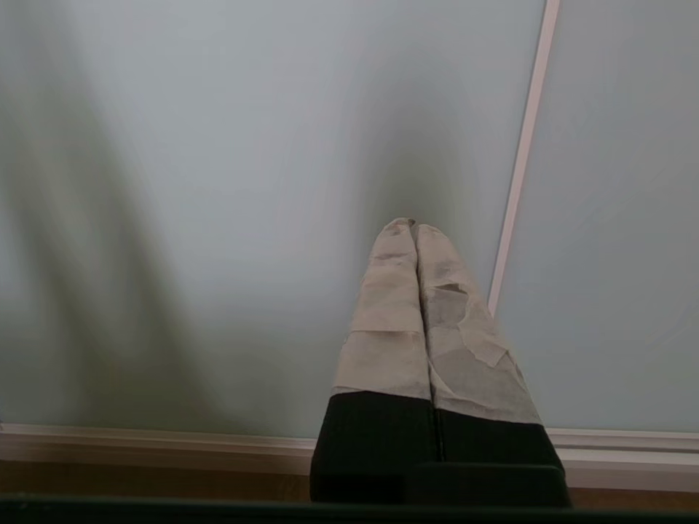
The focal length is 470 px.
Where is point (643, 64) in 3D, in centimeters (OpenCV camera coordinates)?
(28.0, -18.8, 43.3)

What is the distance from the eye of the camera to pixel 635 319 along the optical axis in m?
0.624

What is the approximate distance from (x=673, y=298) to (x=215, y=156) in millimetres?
599

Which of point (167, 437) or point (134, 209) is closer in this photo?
point (134, 209)

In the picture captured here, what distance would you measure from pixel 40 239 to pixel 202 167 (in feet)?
0.831

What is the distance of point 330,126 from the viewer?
0.480 metres

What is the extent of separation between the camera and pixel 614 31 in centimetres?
42.2

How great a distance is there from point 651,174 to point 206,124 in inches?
18.83

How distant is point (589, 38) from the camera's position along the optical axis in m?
0.427

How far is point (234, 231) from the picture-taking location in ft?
1.854

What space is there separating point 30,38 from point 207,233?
9.78 inches

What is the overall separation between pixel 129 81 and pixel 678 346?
0.771 metres

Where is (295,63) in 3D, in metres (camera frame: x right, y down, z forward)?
(-0.050, -0.187, 0.446)

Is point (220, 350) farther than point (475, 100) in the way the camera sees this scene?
Yes

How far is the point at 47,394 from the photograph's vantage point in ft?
2.666

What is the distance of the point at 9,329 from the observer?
2.346ft

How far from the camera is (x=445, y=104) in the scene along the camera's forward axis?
0.461 m

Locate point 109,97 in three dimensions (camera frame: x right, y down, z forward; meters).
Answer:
(-0.239, -0.164, 0.478)

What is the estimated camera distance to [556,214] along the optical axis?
54.1cm

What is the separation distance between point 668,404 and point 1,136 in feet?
3.222

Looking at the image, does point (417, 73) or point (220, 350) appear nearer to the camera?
point (417, 73)
